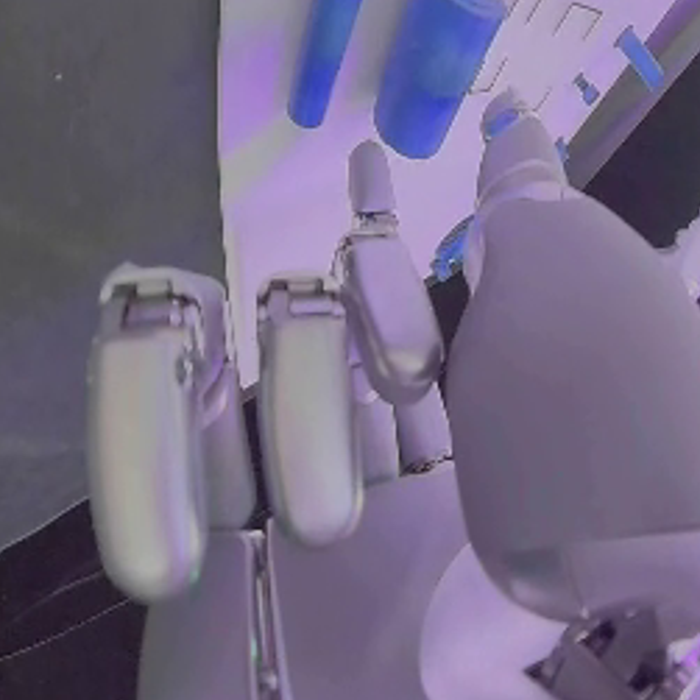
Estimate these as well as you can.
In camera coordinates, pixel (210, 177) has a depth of 140 mm.
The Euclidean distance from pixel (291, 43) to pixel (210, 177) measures 55 mm.
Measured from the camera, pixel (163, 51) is 88 mm away.
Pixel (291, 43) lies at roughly 103 mm from the camera.
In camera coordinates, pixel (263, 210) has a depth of 168 mm.
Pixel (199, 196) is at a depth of 145 mm.
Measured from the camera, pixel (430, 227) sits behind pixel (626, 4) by 146 mm.
